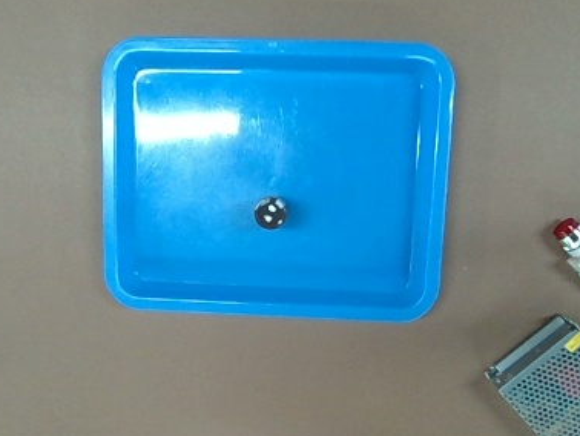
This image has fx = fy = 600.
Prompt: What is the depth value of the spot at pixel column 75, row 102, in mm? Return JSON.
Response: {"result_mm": 607}

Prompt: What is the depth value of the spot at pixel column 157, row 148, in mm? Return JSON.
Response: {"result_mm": 608}

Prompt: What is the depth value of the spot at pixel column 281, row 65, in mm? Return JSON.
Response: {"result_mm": 589}

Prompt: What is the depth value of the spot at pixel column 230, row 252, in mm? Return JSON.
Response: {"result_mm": 615}

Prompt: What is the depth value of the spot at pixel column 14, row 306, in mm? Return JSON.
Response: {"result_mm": 628}

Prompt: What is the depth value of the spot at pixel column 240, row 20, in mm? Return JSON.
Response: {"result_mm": 595}

